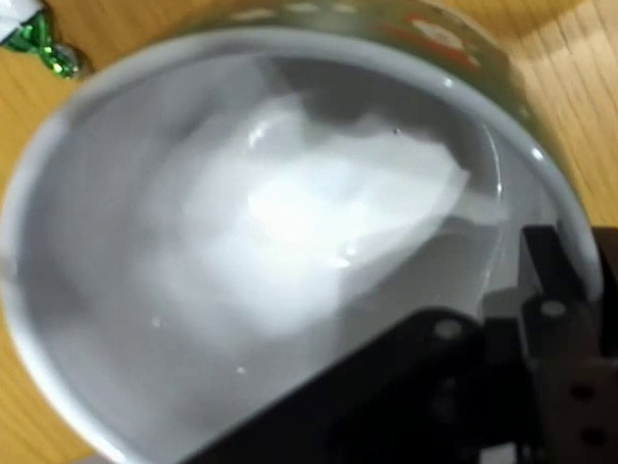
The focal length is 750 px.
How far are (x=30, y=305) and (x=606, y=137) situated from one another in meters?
0.19

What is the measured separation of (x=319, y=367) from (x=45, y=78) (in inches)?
5.57

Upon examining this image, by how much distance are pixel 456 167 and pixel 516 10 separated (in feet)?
0.24

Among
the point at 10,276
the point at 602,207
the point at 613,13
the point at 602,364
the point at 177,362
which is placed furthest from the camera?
the point at 602,207

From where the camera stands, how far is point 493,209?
0.20 meters

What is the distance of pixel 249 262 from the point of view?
21.0 cm

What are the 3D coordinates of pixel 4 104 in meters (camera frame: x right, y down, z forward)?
(-0.103, -0.044, 0.277)

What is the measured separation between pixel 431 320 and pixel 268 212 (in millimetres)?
97

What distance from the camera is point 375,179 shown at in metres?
0.21

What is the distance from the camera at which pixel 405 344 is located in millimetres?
116

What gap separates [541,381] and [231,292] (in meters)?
0.12

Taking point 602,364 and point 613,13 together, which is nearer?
point 602,364

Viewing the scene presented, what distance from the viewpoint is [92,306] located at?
182mm

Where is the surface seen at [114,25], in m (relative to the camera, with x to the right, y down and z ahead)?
(-0.063, -0.069, 0.260)

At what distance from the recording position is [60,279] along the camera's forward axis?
0.17 m

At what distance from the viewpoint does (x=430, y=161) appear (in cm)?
20.3

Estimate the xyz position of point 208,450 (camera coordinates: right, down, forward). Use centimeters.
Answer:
(-1.2, 2.7, 9.8)

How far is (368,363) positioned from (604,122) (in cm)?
18.2

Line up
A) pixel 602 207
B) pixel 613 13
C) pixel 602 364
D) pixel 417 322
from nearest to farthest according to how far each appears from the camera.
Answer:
pixel 602 364, pixel 417 322, pixel 613 13, pixel 602 207

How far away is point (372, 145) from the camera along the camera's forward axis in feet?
0.67

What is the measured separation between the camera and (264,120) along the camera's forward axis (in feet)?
0.66

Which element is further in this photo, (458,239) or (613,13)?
(613,13)

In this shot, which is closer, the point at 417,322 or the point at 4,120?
the point at 417,322
